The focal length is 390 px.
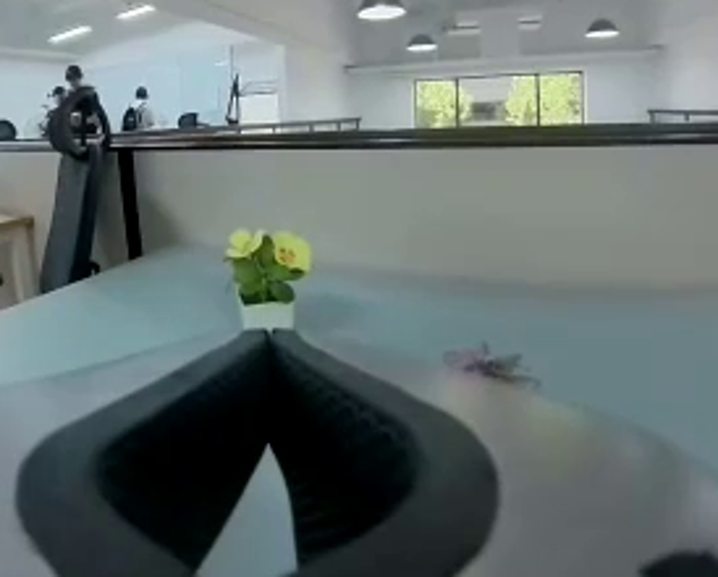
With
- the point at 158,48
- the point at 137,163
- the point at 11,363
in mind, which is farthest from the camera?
the point at 158,48

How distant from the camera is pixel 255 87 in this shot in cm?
456.3

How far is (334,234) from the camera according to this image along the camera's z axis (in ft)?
2.548

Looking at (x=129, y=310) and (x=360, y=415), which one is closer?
(x=360, y=415)

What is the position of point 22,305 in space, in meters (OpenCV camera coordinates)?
(-0.555, 0.074, 0.546)

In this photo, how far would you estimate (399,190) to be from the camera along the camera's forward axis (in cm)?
70.2

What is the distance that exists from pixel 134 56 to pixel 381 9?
3557 mm

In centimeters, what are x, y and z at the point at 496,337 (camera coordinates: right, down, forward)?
(18.4, 7.0, 55.8)

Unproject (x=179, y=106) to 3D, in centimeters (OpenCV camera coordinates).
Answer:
(-234.9, -229.0, 441.0)

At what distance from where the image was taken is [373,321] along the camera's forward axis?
0.603 m

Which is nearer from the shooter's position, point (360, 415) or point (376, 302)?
point (360, 415)

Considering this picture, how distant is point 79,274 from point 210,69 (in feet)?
15.772

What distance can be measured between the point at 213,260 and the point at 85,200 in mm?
289

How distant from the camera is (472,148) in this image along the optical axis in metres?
0.636

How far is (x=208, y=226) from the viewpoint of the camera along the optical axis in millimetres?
865

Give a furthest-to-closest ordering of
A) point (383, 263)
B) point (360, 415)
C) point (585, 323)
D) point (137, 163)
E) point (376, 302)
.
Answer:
point (137, 163), point (383, 263), point (376, 302), point (585, 323), point (360, 415)

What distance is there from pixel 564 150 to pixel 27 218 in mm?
1549

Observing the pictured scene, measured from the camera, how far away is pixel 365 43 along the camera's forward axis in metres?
5.057

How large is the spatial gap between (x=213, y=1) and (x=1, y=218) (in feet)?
11.236

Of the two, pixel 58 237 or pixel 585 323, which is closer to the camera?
pixel 585 323

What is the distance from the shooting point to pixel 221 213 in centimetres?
84.0

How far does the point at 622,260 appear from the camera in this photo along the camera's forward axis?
64.3cm

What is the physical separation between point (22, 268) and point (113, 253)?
0.535 metres
